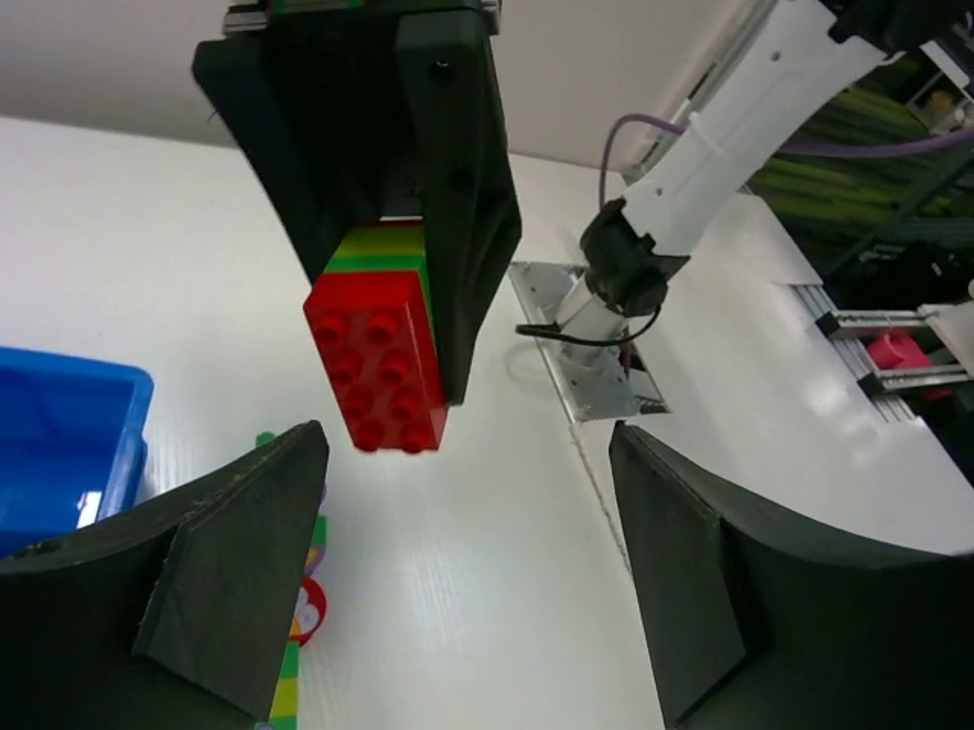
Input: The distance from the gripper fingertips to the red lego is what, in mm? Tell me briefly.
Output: The distance separating the red lego from the fingertips is 51 mm.
